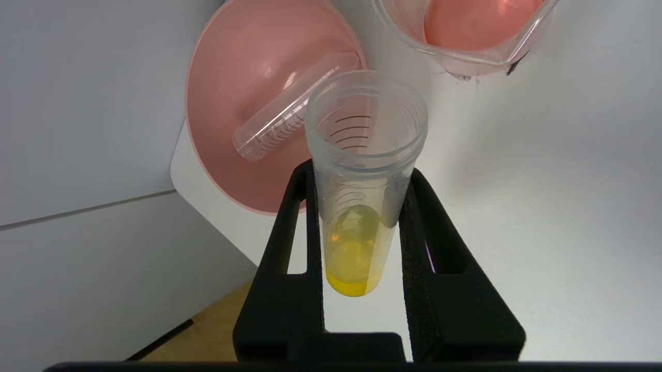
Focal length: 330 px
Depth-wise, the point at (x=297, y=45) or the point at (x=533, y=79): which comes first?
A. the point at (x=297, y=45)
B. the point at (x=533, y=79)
B. the point at (x=533, y=79)
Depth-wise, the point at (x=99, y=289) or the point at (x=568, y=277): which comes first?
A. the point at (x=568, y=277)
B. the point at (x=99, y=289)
A. the point at (x=568, y=277)
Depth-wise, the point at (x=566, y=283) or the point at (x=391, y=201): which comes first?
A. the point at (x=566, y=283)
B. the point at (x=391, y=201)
B. the point at (x=391, y=201)
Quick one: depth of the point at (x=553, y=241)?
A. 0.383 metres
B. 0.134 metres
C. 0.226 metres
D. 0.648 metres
C. 0.226 metres
